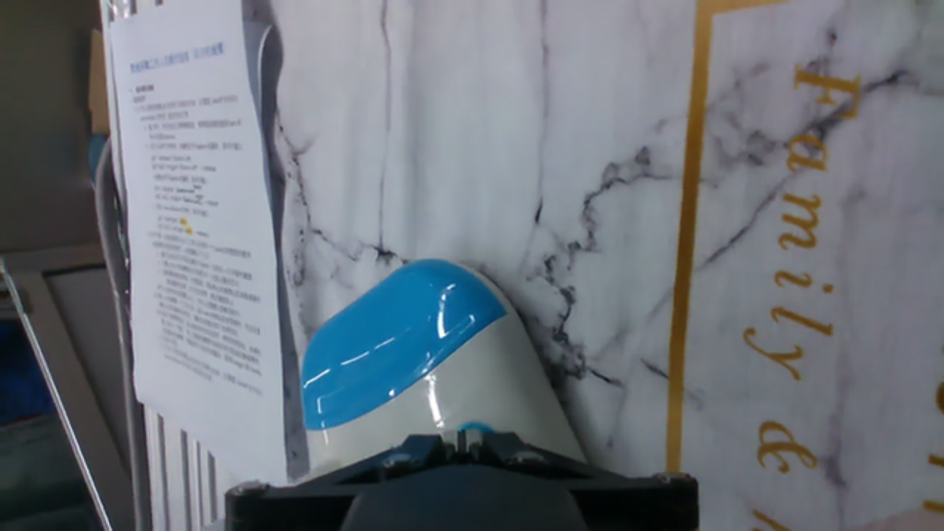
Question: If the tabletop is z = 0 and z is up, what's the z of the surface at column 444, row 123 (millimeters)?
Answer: 0

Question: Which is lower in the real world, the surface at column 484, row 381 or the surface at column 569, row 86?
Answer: surface at column 569, row 86

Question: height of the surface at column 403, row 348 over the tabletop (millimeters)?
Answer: 34

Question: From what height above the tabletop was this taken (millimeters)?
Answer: 213

